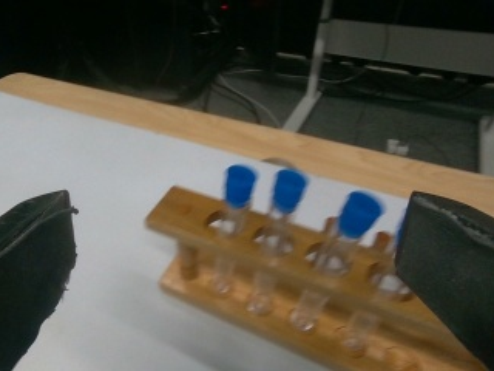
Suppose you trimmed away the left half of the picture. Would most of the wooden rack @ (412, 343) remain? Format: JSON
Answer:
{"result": "yes"}
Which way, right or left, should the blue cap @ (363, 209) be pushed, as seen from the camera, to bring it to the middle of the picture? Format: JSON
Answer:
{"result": "left"}
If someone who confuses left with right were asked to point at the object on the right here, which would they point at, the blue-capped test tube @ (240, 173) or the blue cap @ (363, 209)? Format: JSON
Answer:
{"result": "the blue-capped test tube"}
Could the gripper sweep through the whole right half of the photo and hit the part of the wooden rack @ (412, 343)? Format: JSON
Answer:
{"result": "yes"}
